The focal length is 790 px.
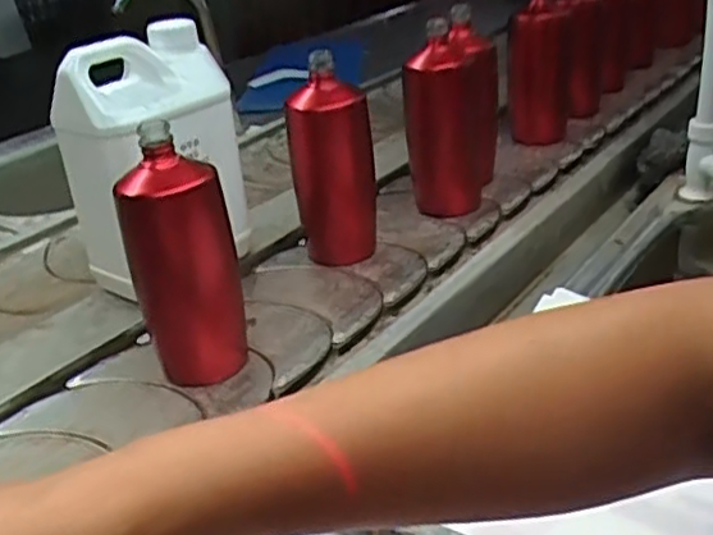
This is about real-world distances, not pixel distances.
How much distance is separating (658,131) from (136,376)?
0.731 metres

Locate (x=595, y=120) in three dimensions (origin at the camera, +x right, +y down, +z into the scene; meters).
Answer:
(0.339, -0.208, 1.134)

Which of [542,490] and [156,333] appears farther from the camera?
[156,333]

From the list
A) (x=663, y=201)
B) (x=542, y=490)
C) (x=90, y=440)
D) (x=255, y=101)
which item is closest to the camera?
(x=542, y=490)

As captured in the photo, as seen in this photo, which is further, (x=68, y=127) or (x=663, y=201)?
(x=663, y=201)

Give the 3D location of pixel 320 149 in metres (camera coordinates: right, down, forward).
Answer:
(-0.036, -0.119, 0.799)

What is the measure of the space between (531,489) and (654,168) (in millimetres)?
820

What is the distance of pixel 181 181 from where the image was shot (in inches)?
23.35

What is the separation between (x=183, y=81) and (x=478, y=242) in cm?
33.8

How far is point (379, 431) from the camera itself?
0.278m

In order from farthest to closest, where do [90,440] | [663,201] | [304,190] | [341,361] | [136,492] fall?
[663,201]
[304,190]
[341,361]
[90,440]
[136,492]

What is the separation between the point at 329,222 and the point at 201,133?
0.163 m

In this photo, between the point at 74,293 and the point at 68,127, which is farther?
the point at 74,293

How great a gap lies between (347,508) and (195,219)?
0.363 meters

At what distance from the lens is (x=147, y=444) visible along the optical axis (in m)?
0.274

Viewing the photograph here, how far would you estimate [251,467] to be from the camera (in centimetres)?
26.5

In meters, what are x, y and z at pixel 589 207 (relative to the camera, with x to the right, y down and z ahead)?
(0.278, -0.071, 0.955)

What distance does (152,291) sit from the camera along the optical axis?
0.632 meters

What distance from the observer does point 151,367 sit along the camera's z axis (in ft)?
2.232

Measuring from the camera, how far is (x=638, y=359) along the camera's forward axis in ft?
0.947

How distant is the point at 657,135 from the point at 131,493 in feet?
3.057

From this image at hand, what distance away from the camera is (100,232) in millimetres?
748

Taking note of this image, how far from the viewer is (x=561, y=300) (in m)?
0.704
